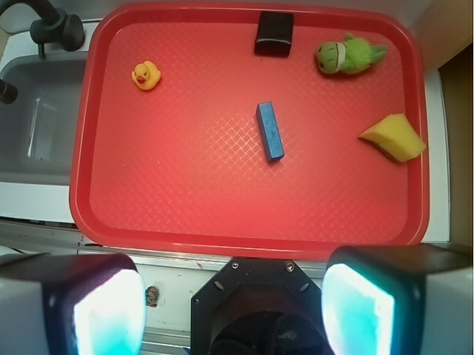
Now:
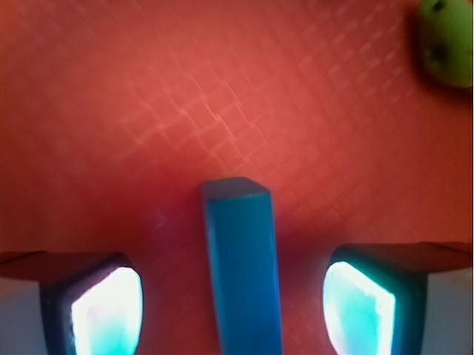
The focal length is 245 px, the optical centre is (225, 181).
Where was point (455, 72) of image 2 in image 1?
[327, 69]
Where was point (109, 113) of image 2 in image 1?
[228, 99]
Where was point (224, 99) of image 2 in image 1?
[258, 92]
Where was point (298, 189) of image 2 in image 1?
[284, 114]
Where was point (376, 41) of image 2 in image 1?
[304, 67]
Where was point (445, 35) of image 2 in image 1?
[321, 59]
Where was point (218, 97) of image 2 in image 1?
[256, 91]
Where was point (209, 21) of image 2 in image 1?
[251, 72]
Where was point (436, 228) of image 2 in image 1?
[342, 123]
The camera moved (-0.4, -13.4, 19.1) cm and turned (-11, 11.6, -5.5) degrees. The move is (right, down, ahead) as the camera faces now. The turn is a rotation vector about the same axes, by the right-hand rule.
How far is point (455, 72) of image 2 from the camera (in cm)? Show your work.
Same point in image 1: (327, 69)
Lens distortion: too large to triangulate
Depth ≈ 7.7 cm
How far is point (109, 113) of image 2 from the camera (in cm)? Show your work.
Same point in image 1: (228, 99)
Lens distortion: small
Corrected for the turn = (228, 99) rotated by (11, -11.6, 5.5) degrees = (187, 39)
Disparity in x = 187 - 109 = 78 px
Pixels from centre = 187 - 225 = -38 px
Depth = (focal length * move right - pixels from centre * move ahead) / disparity = (245 * (-0.4) - (-38) * 19.1) / 78 = (-98 - (-725.8)) / 78 = 627.8 / 78 = 8.0 cm
